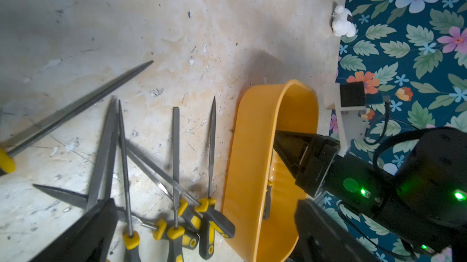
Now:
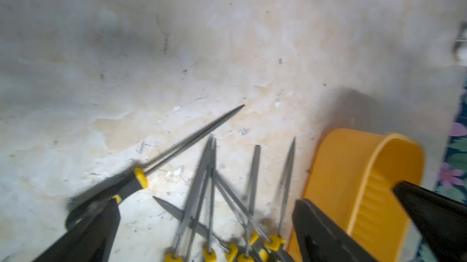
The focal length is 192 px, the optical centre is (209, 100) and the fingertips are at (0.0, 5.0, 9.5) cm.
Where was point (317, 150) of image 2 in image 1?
[237, 109]
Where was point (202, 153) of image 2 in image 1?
[104, 120]
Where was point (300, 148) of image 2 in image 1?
[221, 108]
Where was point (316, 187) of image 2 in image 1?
[239, 143]
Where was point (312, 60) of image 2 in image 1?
[222, 17]
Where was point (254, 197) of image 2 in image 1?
[177, 164]
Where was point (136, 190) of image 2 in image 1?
out of view
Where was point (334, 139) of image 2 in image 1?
[249, 95]
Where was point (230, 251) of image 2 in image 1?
[158, 228]
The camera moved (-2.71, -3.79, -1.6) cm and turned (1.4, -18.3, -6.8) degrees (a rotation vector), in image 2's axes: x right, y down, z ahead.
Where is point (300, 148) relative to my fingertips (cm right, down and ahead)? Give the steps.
In image 1: (221, 108)
Lens distortion: small, but non-square pixels can throw off triangulation
Estimated depth: about 25.6 cm
Right of the camera: about 12.3 cm
Down from the camera: about 6.0 cm
Offset = (right, down, depth) - fingertips = (12.3, 6.0, 25.6) - (0.0, 5.0, 9.5) = (12.3, 1.0, 16.1) cm
Would the fingertips close on that exact spot? no
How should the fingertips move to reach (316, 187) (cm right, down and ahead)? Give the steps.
In image 1: (239, 143)
Lens distortion: small, but non-square pixels can throw off triangulation
Estimated depth: about 25.2 cm
Right of the camera: about 14.2 cm
Down from the camera: about 10.7 cm
Offset = (right, down, depth) - fingertips = (14.2, 10.7, 25.2) - (0.0, 5.0, 9.5) = (14.2, 5.7, 15.7) cm
Would the fingertips close on that exact spot? no
